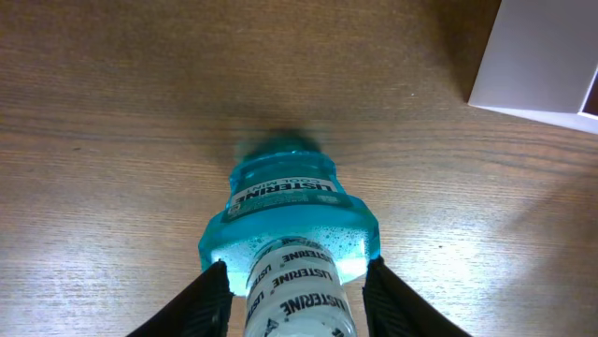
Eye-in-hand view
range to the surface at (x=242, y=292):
12 centimeters
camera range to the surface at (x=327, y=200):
13 centimeters
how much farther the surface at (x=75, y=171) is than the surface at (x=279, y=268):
14 centimeters
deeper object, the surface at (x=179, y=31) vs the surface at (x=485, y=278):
the surface at (x=485, y=278)
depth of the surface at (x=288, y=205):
12 centimeters
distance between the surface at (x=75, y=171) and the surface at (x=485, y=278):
37 centimeters
